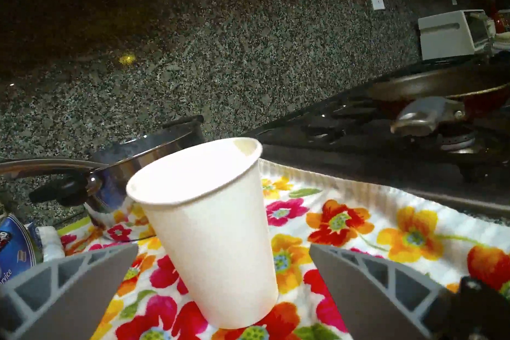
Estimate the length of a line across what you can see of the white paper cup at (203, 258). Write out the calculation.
Real span ~ 12.3 cm
Endpoints: (191, 147), (211, 323)
Span in pixels = sqrt((211 - 191)**2 + (323 - 147)**2) = 177 px
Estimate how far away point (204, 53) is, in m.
0.59
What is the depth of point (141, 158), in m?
0.29
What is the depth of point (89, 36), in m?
0.48
